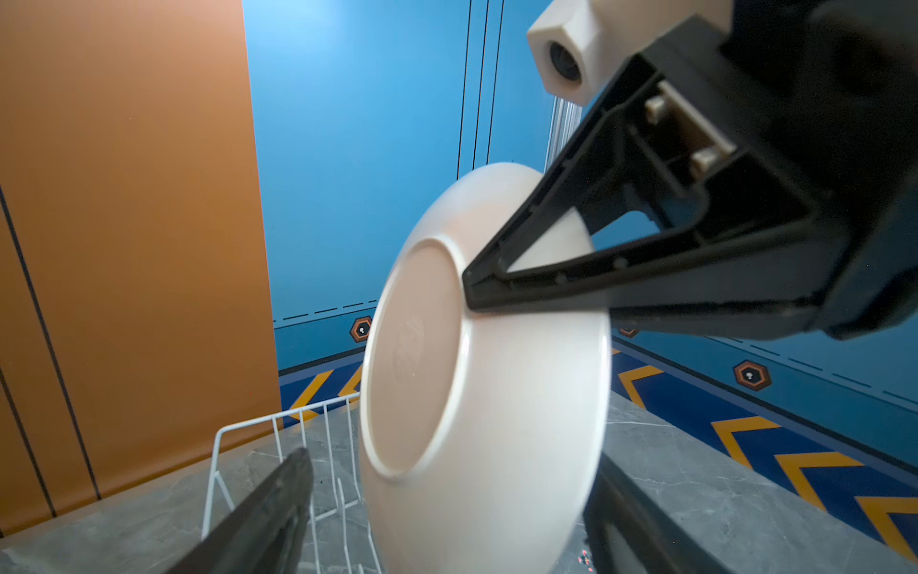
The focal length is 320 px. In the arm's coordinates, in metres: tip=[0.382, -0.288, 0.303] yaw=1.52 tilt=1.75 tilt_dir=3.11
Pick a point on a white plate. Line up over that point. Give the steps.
White plate: at (486, 393)
Spot straight below the gripper: (443, 480)
Gap right in the picture ≈ 0.010 m
Gap up in the picture ≈ 0.007 m
Picture right, in the arm's axes = (cos(yaw), sin(yaw)) = (cos(1.52), sin(1.52)) = (0.051, 0.999)
Picture up, in the arm's axes = (-sin(yaw), cos(yaw)) = (-0.999, 0.051)
Move = gap right × picture right + gap up × picture up = 0.010 × (0.051, 0.999) + 0.007 × (-0.999, 0.051) = (-0.006, 0.010) m
Target = tip + move = (0.382, -0.288) + (-0.006, 0.010) = (0.376, -0.278) m
Length of the move = √((-0.006)² + 0.010²) = 0.012 m
Lined up to begin with (within 0.02 m)? 0.012 < 0.02, so yes
